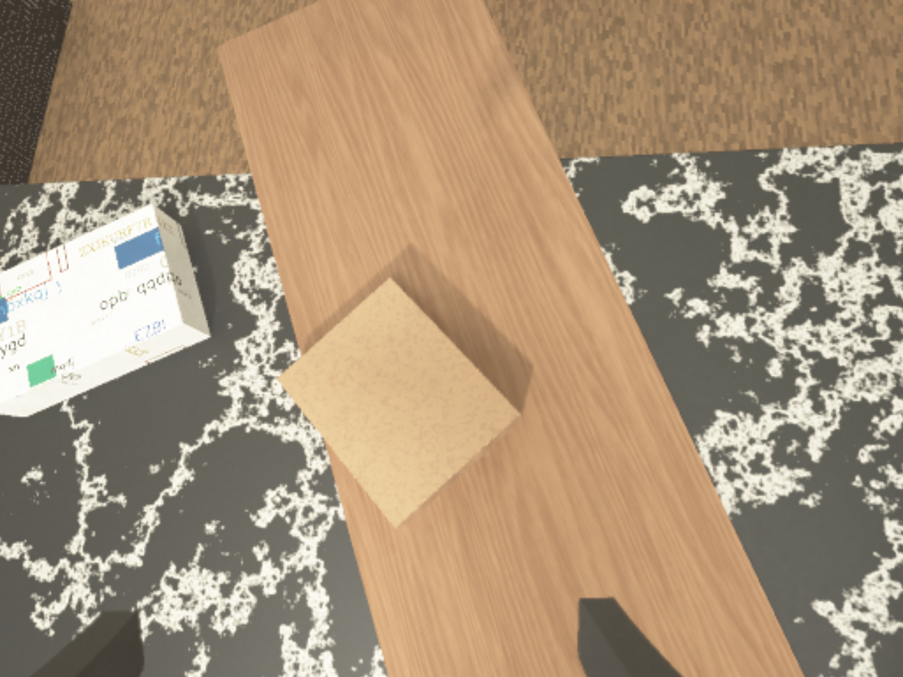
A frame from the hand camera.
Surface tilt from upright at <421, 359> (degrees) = 90
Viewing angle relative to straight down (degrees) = 16
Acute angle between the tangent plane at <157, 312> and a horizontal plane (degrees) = 0
